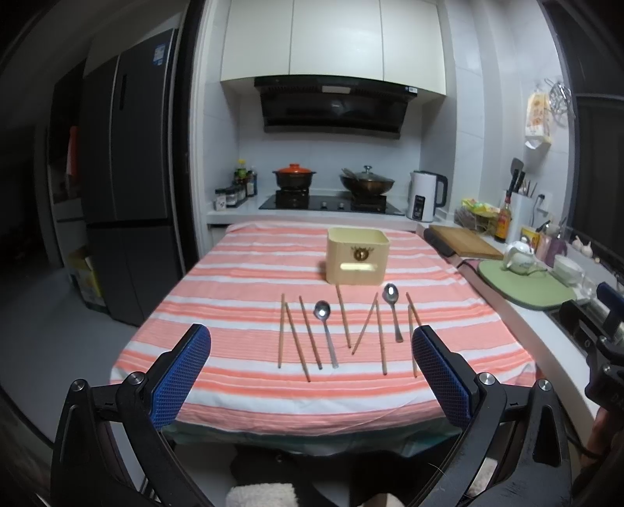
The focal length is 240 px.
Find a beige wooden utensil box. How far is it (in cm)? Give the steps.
Pixel: (356, 259)
Opposite edges: (326, 255), (387, 257)
Size in the image = √((387 - 326)² + (257 - 255)²) = 61 px
True size ≈ 16.2 cm
Depth = focal length · true size / size in the image = 240 · 16.2 / 61 = 63.7 cm
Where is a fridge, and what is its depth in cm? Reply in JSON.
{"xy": [124, 136], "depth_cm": 87.4}
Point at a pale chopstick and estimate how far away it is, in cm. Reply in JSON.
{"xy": [312, 342], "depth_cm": 44.0}
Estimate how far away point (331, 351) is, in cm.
42.0
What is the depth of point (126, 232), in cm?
108.4
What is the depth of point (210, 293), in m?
0.582
